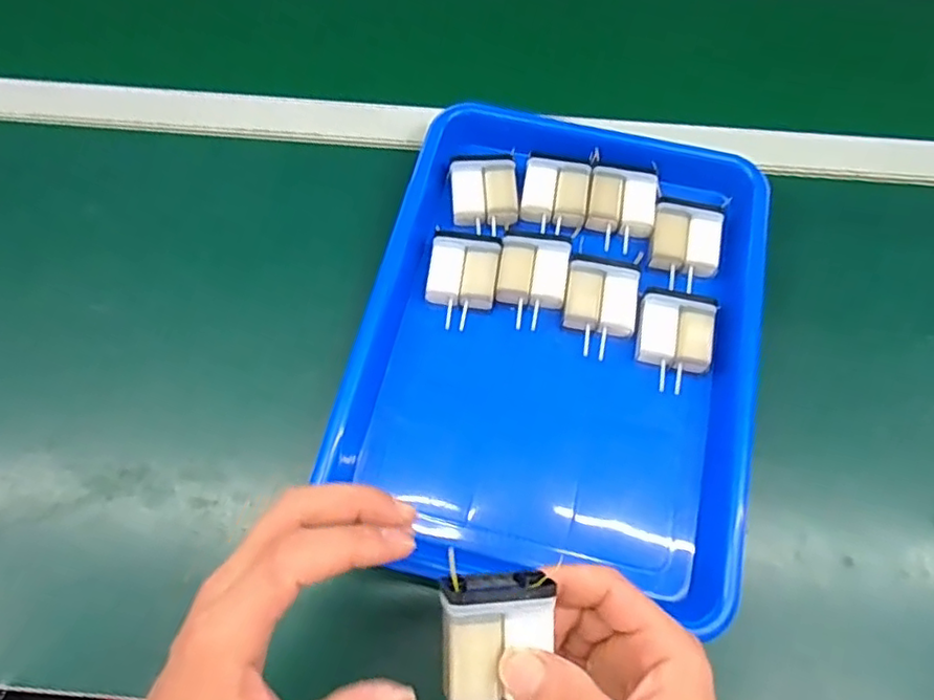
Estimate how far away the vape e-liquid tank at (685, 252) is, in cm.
44.4
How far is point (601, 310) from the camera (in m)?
0.421
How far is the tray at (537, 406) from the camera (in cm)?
42.9
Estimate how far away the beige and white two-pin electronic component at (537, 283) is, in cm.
43.3
